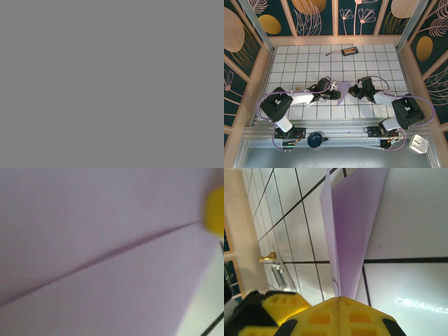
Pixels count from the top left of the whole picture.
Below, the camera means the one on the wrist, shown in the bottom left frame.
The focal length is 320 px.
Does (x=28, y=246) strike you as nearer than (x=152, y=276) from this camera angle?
Yes

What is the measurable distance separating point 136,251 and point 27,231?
0.057 metres

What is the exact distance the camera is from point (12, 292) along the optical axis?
124mm

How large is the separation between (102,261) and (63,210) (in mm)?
30

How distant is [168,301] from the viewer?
0.570 feet

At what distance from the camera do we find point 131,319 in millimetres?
157

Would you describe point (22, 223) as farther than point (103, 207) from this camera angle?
No

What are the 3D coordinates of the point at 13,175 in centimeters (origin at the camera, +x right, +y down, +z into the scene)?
(-3.8, -3.0, 12.8)

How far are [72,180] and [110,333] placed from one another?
73mm

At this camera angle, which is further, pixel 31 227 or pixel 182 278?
pixel 182 278

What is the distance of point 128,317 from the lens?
156mm

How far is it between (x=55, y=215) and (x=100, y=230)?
0.077 feet

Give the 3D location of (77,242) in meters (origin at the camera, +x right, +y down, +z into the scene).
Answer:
(-0.015, -0.004, 0.143)

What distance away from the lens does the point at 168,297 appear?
173 mm

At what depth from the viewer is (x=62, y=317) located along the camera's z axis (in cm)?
13.5

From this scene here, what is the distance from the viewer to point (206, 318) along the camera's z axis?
193 mm

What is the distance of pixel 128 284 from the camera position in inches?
6.20
